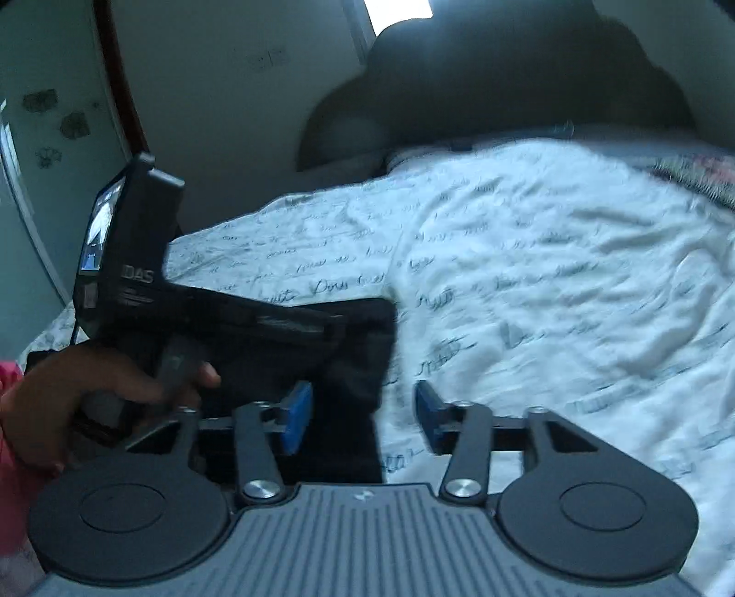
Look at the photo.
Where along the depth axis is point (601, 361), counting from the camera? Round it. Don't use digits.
Seventeen centimetres.
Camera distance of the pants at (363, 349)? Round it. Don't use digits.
Twenty-four centimetres.
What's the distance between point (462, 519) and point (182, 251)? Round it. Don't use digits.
Seventy-seven centimetres.
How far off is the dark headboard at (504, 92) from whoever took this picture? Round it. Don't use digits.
One hundred four centimetres.
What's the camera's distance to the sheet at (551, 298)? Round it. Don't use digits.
Twenty-three centimetres.
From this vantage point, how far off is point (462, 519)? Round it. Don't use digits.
Five centimetres.
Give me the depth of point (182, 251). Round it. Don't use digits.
Sixty-eight centimetres.
